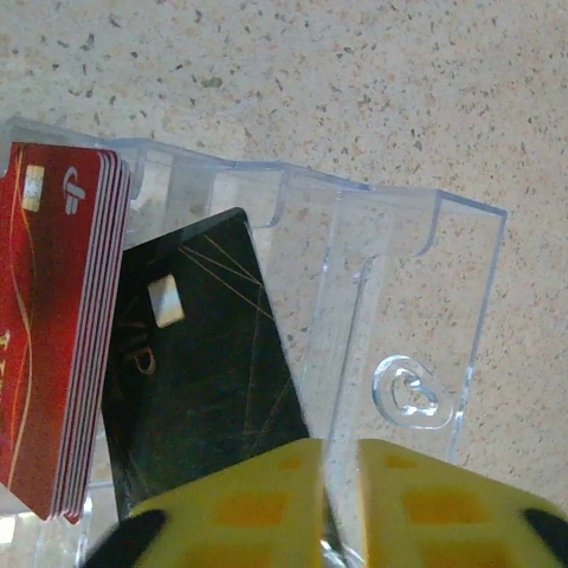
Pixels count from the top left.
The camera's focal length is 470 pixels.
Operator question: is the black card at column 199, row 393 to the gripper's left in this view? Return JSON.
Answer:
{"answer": true}
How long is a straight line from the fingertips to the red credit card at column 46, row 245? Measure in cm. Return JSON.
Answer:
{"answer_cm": 8.1}
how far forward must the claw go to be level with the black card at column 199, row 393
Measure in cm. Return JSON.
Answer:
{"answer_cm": 1.5}
